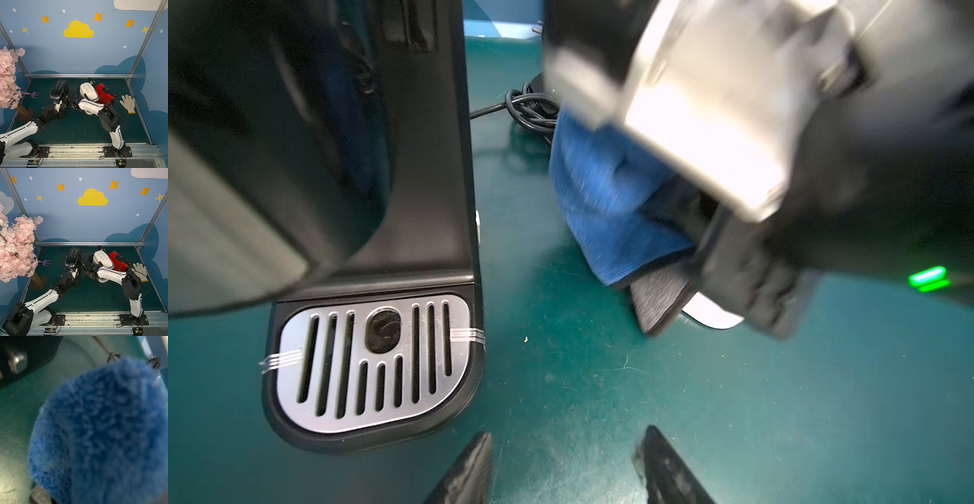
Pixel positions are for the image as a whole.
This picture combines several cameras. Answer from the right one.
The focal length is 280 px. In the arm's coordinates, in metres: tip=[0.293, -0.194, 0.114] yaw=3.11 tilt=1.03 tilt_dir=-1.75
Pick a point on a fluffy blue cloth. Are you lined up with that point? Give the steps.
Fluffy blue cloth: at (603, 196)
Going straight down, the gripper lands at: (528, 428)
Gap right in the picture ≈ 0.016 m
Gap up in the picture ≈ 0.090 m
Picture right, in the arm's axes = (cos(yaw), sin(yaw)) = (cos(3.11), sin(3.11)) = (-1.000, 0.032)
Picture up, in the arm's axes = (-sin(yaw), cos(yaw)) = (-0.032, -1.000)
Move = gap right × picture right + gap up × picture up = 0.016 × (-1.000, 0.032) + 0.090 × (-0.032, -1.000) = (-0.019, -0.089) m
Goal = tip + move = (0.293, -0.194) + (-0.019, -0.089) = (0.274, -0.283) m
Distance to move = √((-0.019)² + (-0.089)²) = 0.091 m
Lined up (within 0.02 m)? 0.091 ≥ 0.02, so no
